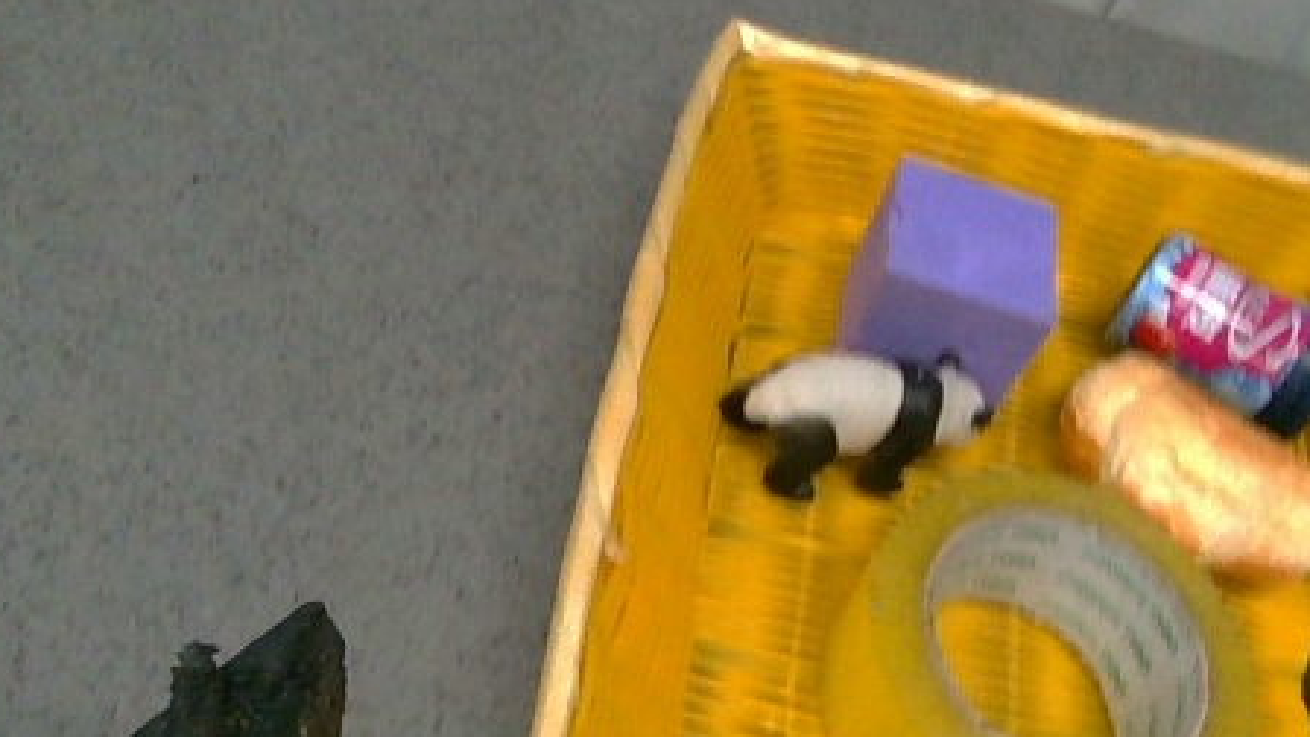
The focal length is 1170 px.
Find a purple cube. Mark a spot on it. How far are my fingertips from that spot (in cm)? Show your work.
Where the fingertips would meet: at (824, 643), depth ~ 10.2 cm
Purple cube: at (957, 255), depth ~ 38.1 cm
Ahead = object depth - fingertip depth = 38.1 - 10.2 = 27.9 cm
Right of the fingertips ~ 7.2 cm
Down from the fingertips ~ -7.6 cm
Straight-line distance = sqrt(ahead**2 + right**2 + down**2) = sqrt(27.9**2 + 7.2**2 + (-7.6)**2) = 29.8 cm
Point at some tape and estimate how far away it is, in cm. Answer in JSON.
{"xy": [1054, 548], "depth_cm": 35.2}
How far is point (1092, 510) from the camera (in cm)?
34.7
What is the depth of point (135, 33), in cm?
47.8
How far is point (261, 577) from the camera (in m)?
0.344
